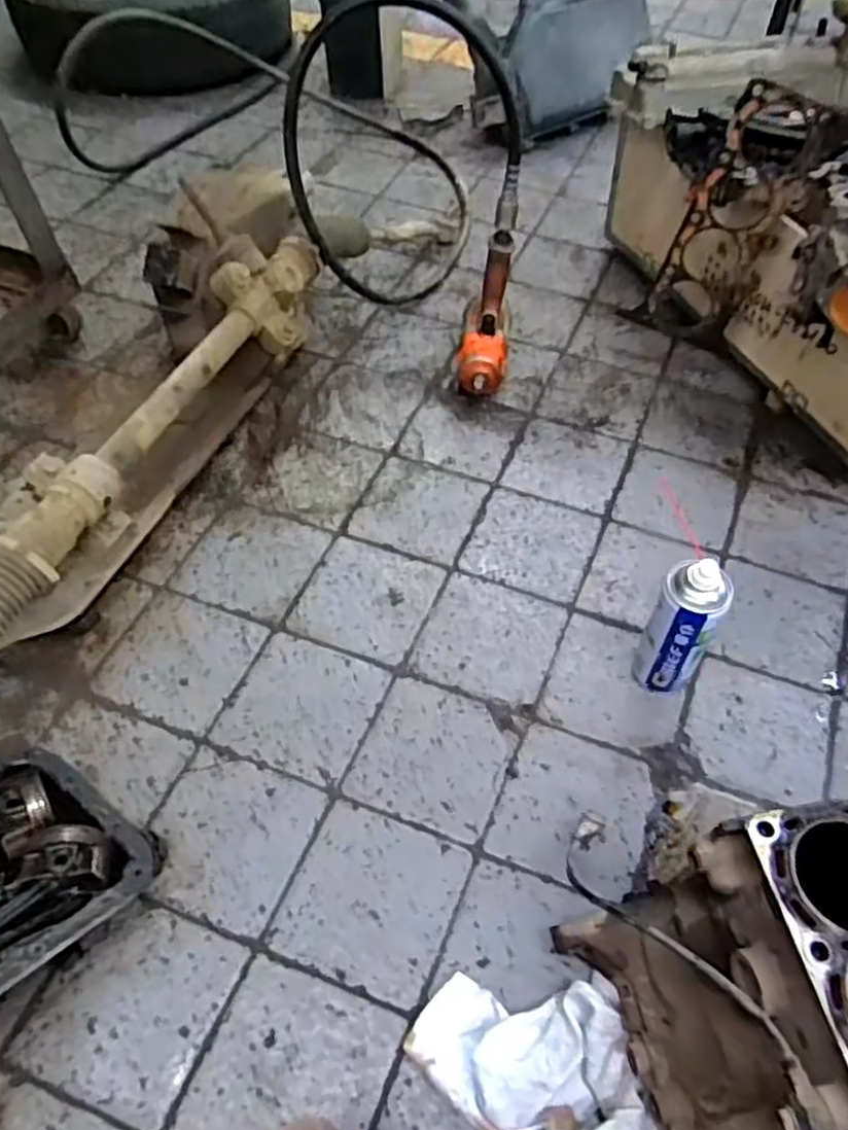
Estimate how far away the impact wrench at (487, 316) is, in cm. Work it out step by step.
Opposite edges: (495, 230), (485, 399)
Physical size across the view ≈ 24.2 cm
Size in pixels = √((495 − 485)² + (399 − 230)²) = 169 px
Focal length ≈ 750 px
Distance = focal length × physical size / size in pixels = 750 × 24.2 / 169 = 107.4 cm
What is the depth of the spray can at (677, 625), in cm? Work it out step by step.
Opposite edges: (714, 558), (647, 691)
Physical size across the view ≈ 15.3 cm
Size in pixels = √((714 − 647)² + (691 − 558)²) = 149 px
Distance = focal length × physical size / size in pixels = 750 × 15.3 / 149 = 77.0 cm
